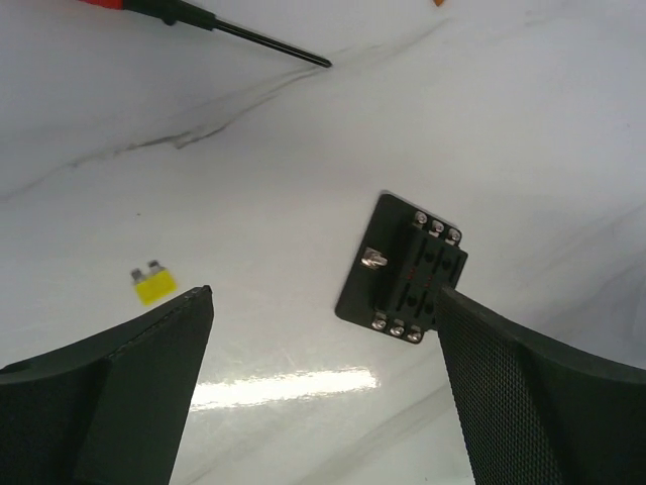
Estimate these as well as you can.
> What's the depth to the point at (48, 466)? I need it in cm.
Roughly 6.7 centimetres from the viewpoint.
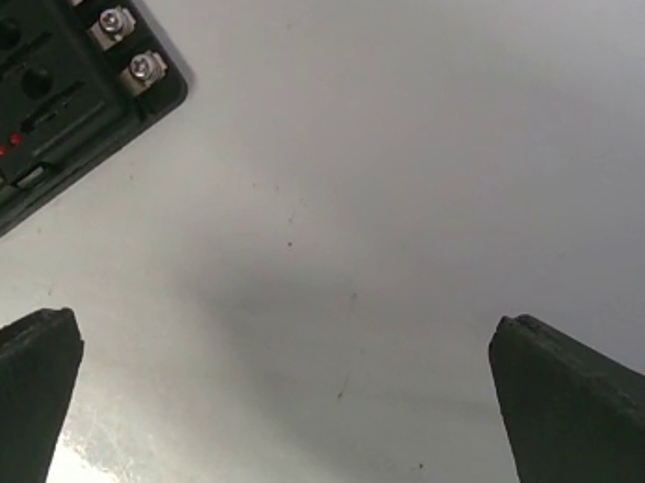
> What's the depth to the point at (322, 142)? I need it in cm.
Roughly 18.2 centimetres from the viewpoint.
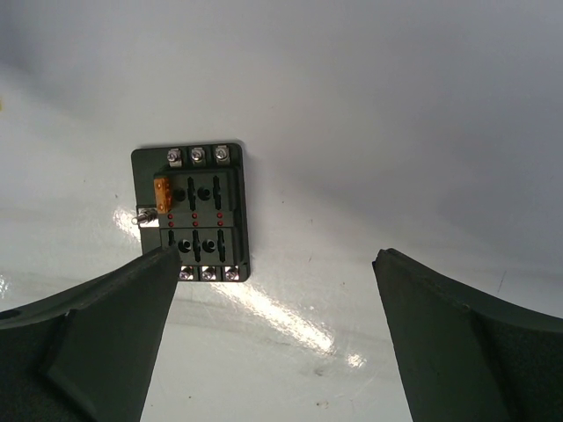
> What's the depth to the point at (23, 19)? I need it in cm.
Roughly 21.7 centimetres from the viewpoint.
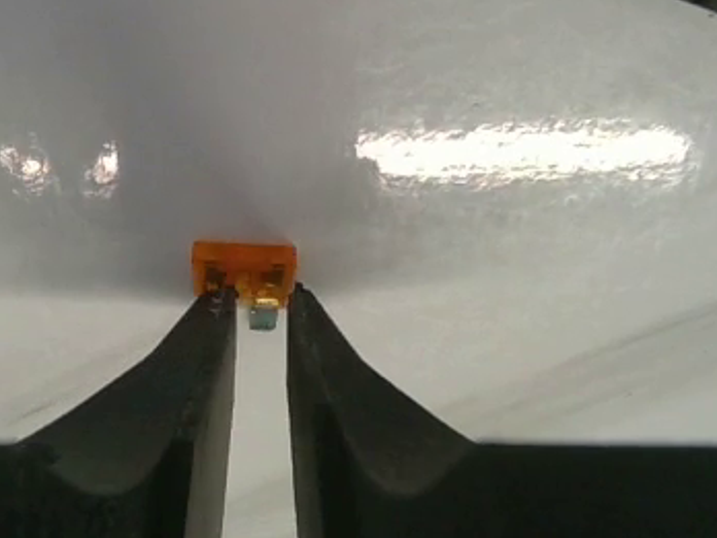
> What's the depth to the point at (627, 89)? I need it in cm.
Roughly 13.9 centimetres from the viewpoint.
